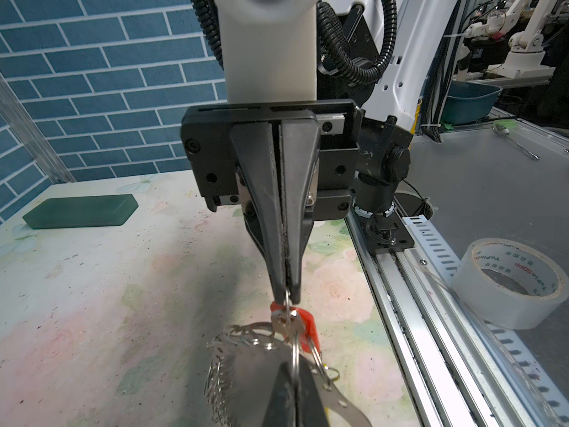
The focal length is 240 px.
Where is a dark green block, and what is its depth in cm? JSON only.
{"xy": [94, 211], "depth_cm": 46.7}
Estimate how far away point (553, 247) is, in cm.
35.0
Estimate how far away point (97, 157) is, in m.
0.648
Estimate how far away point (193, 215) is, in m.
0.474
